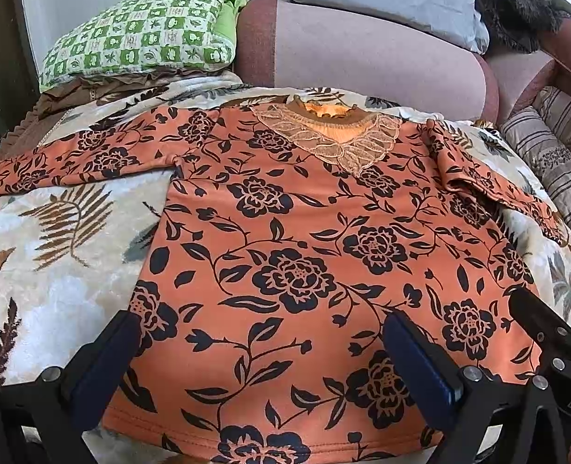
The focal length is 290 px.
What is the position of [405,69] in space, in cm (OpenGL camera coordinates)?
(31.7, 41.2, -60.0)

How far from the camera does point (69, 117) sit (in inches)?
16.99

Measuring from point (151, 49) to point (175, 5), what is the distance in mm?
131

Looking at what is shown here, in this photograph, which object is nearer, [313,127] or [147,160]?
[147,160]

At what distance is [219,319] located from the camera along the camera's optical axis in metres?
0.227

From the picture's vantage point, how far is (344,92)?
618mm

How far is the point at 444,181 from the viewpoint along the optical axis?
39.4 cm

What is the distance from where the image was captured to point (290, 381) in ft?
0.662

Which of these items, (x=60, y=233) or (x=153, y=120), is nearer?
(x=60, y=233)

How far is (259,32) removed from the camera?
559 millimetres

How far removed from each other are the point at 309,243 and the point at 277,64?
0.503 metres

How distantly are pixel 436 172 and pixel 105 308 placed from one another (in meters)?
0.496

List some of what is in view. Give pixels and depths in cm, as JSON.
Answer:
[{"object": "leaf-patterned blanket", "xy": [29, 283], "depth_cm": 21.2}, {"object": "green checked pillow", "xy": [140, 32], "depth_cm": 44.4}]

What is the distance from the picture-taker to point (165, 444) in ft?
0.492

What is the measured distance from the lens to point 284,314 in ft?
0.781

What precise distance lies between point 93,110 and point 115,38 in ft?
0.598

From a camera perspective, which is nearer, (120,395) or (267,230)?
(120,395)

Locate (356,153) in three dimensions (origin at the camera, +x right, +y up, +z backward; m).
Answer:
(0.114, 0.124, -0.431)
